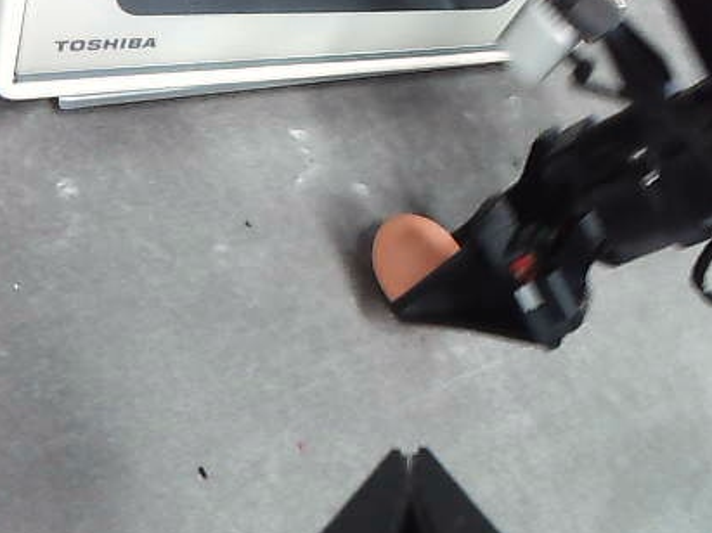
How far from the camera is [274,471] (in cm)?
32.9

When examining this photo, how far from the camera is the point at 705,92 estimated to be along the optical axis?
275 mm

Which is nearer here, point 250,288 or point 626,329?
point 250,288

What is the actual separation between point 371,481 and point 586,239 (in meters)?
0.244

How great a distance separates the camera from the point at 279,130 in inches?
16.57

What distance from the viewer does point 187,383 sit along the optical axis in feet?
1.088

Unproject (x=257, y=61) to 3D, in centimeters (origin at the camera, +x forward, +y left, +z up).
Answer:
(38.4, 4.7, 9.8)

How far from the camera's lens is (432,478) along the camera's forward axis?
0.106 m

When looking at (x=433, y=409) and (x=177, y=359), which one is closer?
(x=177, y=359)

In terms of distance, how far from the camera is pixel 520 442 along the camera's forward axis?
0.391 m

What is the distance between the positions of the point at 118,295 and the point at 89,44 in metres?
0.101

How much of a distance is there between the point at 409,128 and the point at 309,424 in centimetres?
20.1

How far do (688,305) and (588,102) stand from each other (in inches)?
6.46

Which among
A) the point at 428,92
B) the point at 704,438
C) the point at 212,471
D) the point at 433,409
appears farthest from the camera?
the point at 428,92

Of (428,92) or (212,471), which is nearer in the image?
(212,471)

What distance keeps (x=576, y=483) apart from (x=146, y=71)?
0.933ft

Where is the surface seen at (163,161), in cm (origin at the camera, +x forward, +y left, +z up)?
(38.0, 9.0, 4.9)

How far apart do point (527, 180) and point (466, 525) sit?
0.888 ft

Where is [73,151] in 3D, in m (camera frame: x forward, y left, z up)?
(0.362, 0.125, 0.051)

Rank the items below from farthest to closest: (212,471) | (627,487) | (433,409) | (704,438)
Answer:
1. (704,438)
2. (627,487)
3. (433,409)
4. (212,471)

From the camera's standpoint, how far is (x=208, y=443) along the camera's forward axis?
0.323 meters

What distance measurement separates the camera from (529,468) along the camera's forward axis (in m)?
0.385

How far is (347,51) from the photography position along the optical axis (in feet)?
1.353
